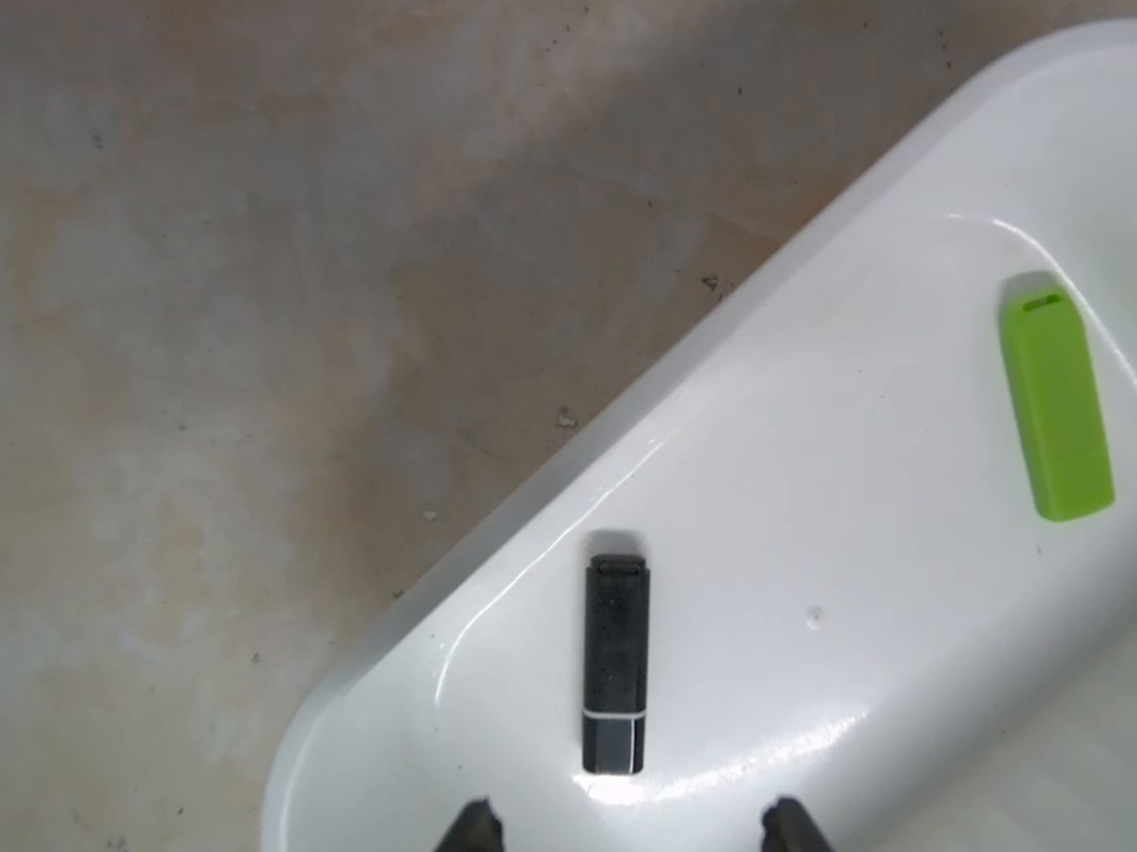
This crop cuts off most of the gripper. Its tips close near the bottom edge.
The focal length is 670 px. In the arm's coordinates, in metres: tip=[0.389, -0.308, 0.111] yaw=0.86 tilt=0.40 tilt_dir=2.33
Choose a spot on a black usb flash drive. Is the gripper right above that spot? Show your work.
Black usb flash drive: pixel (615, 667)
Where the gripper would land: (644, 629)
Gap right in the picture ≈ -0.007 m
Gap up in the picture ≈ -0.010 m
Picture right, in the arm's axes = (cos(yaw), sin(yaw)) = (cos(0.86), sin(0.86)) = (0.652, 0.758)
Picture up, in the arm's axes = (-sin(yaw), cos(yaw)) = (-0.758, 0.652)
Move = gap right × picture right + gap up × picture up = -0.007 × (0.652, 0.758) + (-0.010) × (-0.758, 0.652) = (0.003, -0.012) m
Target = tip + move = (0.389, -0.308) + (0.003, -0.012) = (0.392, -0.320) m
Distance to move = √(0.003² + (-0.012)²) = 0.012 m
Lined up (within 0.02 m)? 0.012 < 0.02, so yes
